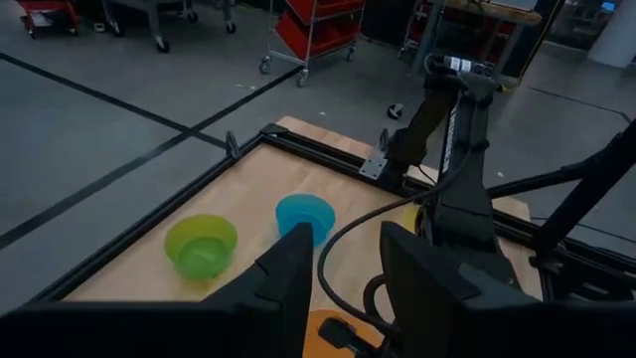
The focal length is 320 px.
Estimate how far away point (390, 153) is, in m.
0.743
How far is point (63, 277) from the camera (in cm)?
48.6
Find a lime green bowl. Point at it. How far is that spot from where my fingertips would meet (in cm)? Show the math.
Where the fingertips would meet: at (350, 238), depth: about 11.0 cm
Lime green bowl: at (200, 245), depth: about 59.2 cm
Forward = object depth - fingertip depth = 59.2 - 11.0 = 48.2 cm
Right of the fingertips: about -23.2 cm
Down from the fingertips: about 9.7 cm
Straight-line distance = sqrt(forward^2 + right^2 + down^2) = sqrt(48.2^2 + (-23.2)^2 + 9.7^2) = 54.4 cm
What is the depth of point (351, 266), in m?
0.616
